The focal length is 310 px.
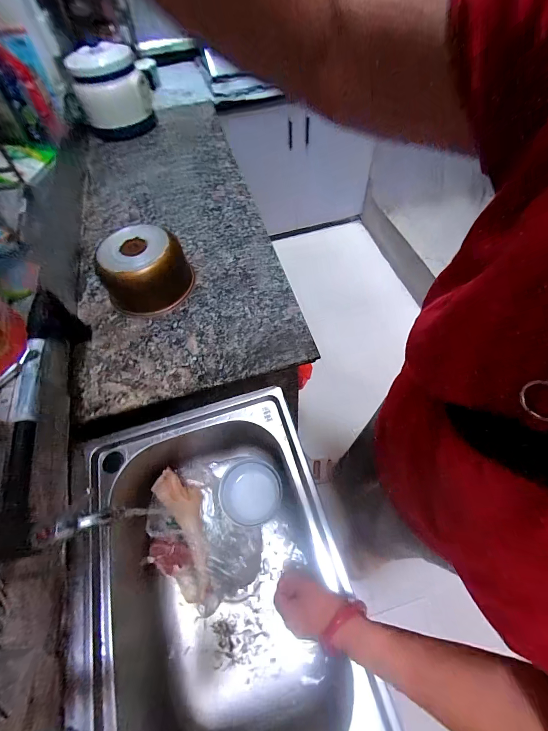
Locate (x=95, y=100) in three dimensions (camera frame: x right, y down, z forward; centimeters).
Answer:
(-62.4, -92.7, 107.6)

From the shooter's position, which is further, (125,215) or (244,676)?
(125,215)

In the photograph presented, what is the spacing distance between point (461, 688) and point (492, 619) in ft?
0.44

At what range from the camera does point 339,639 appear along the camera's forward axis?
366 mm

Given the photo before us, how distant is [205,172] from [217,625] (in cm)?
117.2

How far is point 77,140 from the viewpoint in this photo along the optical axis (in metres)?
1.03

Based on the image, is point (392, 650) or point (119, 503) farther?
point (119, 503)

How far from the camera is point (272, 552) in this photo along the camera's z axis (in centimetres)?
61.6

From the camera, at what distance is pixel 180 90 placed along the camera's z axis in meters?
1.43

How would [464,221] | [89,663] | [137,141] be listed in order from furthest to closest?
[464,221], [137,141], [89,663]

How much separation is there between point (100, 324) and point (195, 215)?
418 mm

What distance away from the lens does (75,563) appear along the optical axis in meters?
0.47

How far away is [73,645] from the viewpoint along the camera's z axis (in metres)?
0.42

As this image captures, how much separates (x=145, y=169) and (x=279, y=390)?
0.94 meters

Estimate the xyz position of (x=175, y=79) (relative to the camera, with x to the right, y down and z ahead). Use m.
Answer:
(-0.439, -1.273, 1.368)

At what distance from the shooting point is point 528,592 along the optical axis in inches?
7.60

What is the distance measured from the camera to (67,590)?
0.45 metres

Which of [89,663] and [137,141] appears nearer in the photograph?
[89,663]

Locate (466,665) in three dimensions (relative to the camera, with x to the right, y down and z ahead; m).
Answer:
(0.185, 0.289, 0.296)

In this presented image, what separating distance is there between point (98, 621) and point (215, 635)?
216 mm

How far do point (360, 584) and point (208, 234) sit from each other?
1.18 meters

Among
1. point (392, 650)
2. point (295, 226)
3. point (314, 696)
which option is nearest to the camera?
point (392, 650)

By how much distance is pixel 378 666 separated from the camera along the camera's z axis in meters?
0.33
